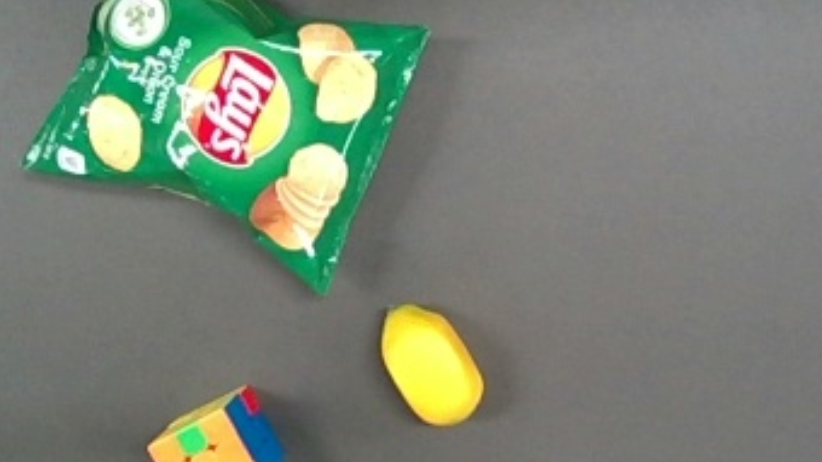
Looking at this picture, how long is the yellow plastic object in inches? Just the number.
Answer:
3.0
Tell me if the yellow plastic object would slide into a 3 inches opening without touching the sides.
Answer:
Yep.
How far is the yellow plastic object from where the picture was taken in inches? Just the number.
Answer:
21.9
